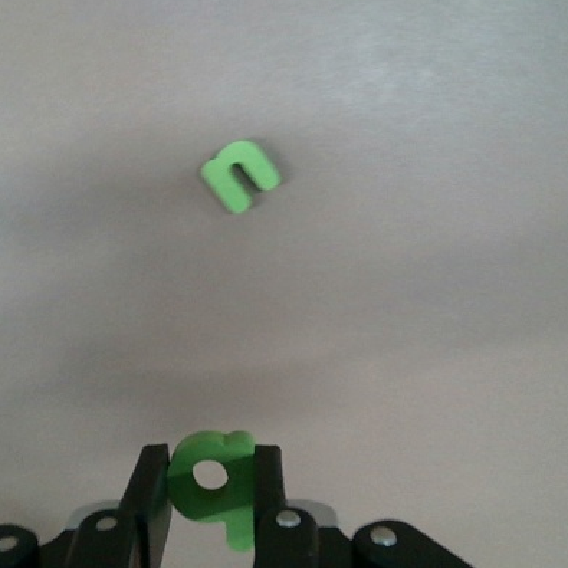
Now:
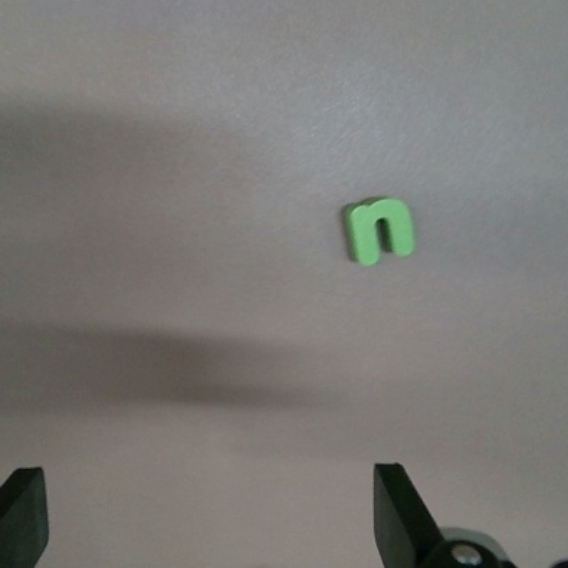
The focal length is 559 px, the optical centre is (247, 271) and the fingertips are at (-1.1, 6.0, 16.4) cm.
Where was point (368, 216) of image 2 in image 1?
[220, 166]
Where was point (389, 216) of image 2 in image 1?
[238, 159]
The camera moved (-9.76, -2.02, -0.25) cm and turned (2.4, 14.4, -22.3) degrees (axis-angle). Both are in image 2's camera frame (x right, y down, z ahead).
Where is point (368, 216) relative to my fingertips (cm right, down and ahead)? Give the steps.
In image 1: (220, 166)
Lens distortion: small
Corrected for the turn = (220, 166) rotated by (-2.4, -14.4, 22.3) degrees = (118, 156)
Disparity in x = 118 - 368 = -250 px
Pixels from centre = 118 - 247 = -129 px
Depth = (focal length * move right - pixels from centre * move ahead) / disparity = (559 * (-9.76) - (-129) * (-0.25)) / (-250) = (-5455.84 - 32.25) / (-250) = -5488.09 / (-250) = 22.0 cm
Right of the camera = (x - centre x) * depth / focal length = (368 - 247) * 22.0 / 559 = 4.8 cm
Down from the camera = (y - centre y) * depth / focal length = (216 - 271) * 22.0 / 559 = -2.2 cm
Offset = (right, down, depth) - fingertips = (4.8, -2.2, 22.0) - (-1.1, 6.0, 16.4) = (5.9, -8.2, 5.6) cm
Would closing now pinch that exact spot? no
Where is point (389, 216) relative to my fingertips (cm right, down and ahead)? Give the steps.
In image 1: (238, 159)
Lens distortion: small
Corrected for the turn = (238, 159) rotated by (-2.4, -14.4, 22.3) degrees = (139, 158)
Disparity in x = 139 - 389 = -250 px
Pixels from centre = 139 - 247 = -108 px
Depth = (focal length * move right - pixels from centre * move ahead) / disparity = (559 * (-9.76) - (-108) * (-0.25)) / (-250) = (-5455.84 - 27) / (-250) = -5482.84 / (-250) = 21.9 cm
Right of the camera = (x - centre x) * depth / focal length = (389 - 247) * 21.9 / 559 = 5.6 cm
Down from the camera = (y - centre y) * depth / focal length = (216 - 271) * 21.9 / 559 = -2.2 cm
Offset = (right, down, depth) - fingertips = (5.6, -2.2, 21.9) - (-1.1, 6.0, 16.4) = (6.7, -8.2, 5.5) cm
Would closing now pinch that exact spot? no
